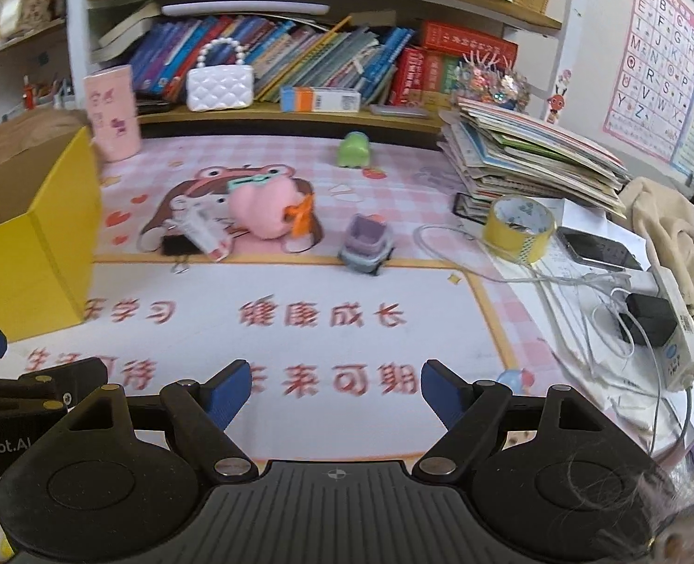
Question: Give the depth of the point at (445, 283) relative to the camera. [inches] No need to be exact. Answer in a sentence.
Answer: The camera sees the point at (445, 283) at a depth of 13 in.

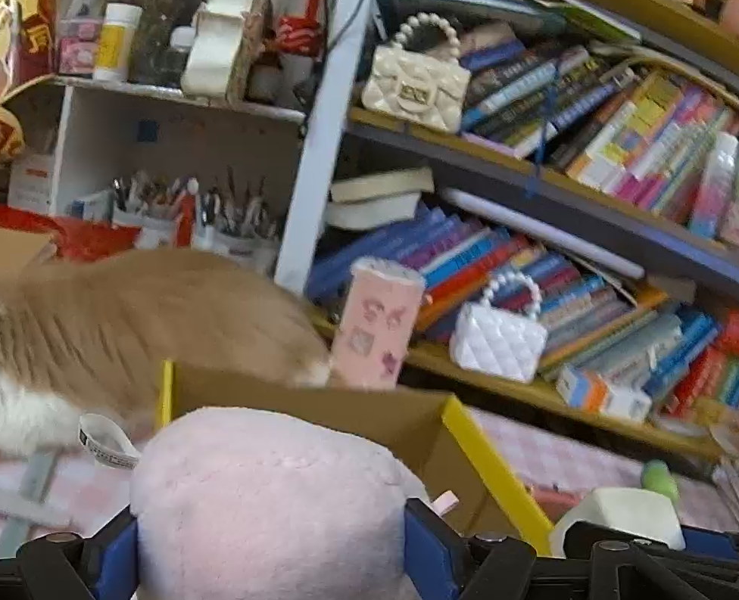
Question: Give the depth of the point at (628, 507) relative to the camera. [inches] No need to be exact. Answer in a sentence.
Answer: The camera sees the point at (628, 507) at a depth of 8 in.

